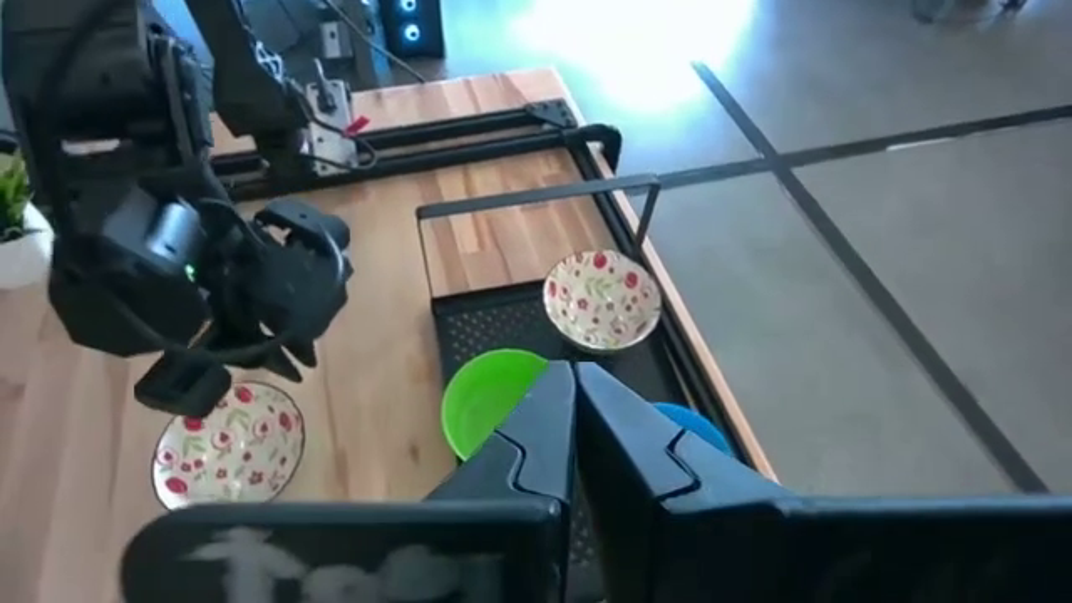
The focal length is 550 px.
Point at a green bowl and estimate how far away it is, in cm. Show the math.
Position in the image: (489, 384)
Opposite edges: (447, 437), (516, 351)
Apparent size = √((516 − 447)² + (437 − 351)²) = 110 px
Real size ≈ 10.2 cm
Depth = focal length × real size ÷ apparent size = 550 × 10.2 ÷ 110 = 51.0 cm
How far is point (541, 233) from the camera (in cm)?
66.9
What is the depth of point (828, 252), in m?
1.80
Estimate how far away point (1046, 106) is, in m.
2.33
